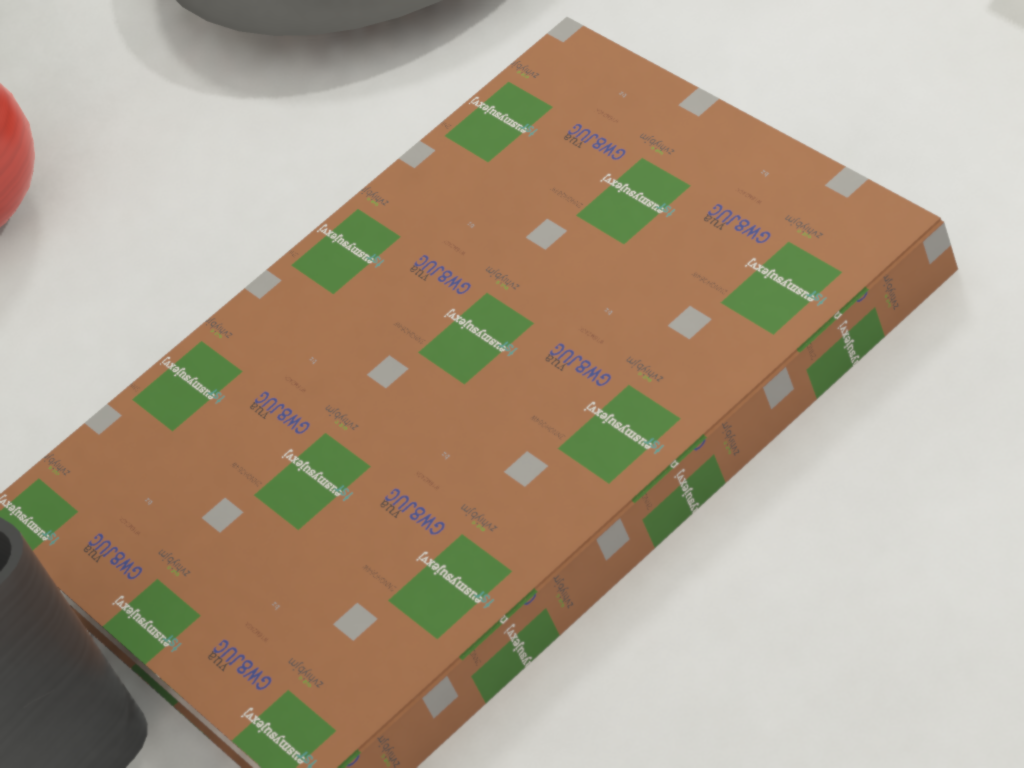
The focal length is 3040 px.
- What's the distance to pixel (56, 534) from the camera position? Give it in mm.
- 851 millimetres
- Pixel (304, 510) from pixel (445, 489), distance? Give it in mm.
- 41 millimetres
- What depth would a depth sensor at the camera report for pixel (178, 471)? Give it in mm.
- 853 millimetres
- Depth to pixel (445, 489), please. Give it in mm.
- 817 millimetres
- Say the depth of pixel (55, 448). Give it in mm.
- 875 millimetres
